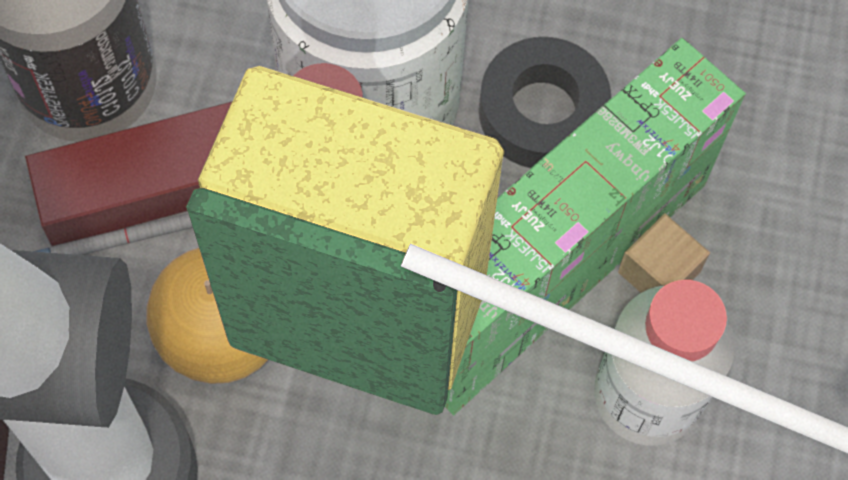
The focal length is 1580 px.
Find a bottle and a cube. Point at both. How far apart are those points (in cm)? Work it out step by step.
Bottle: pixel (678, 331), depth ~ 61.8 cm
Cube: pixel (663, 256), depth ~ 71.1 cm
Gap across the image ~ 2.9 cm
Depth gap = 71.1 - 61.8 = 9.3 cm
Straight-line distance = sqrt(gap across the image**2 + depth gap**2) = sqrt(2.9**2 + 9.3**2) = 9.7 cm
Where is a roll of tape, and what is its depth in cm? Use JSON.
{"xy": [530, 69], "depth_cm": 75.9}
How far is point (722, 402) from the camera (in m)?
0.713
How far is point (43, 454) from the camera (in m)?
0.581
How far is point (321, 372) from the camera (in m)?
0.430
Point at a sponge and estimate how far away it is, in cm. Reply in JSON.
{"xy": [343, 234], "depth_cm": 34.8}
